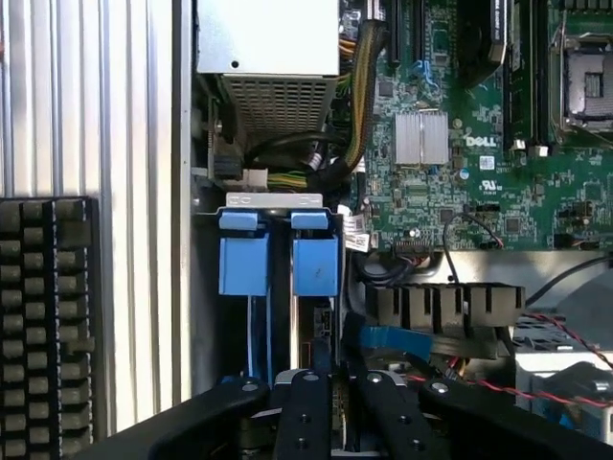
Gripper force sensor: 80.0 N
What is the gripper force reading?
The gripper force reading is 80.0 N.

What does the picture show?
A gripper reaches into an open computer case with a green circuit board and blue drive carriers, beside a ribbed metal surface with a black keyboard on it.

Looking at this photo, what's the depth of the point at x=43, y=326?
29.4 centimetres from the camera.

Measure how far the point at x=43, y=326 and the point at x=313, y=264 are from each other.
Roughly 24.8 centimetres in a straight line.

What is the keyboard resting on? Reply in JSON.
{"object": "keyboard", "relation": "on", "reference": "ribbed metal surface"}

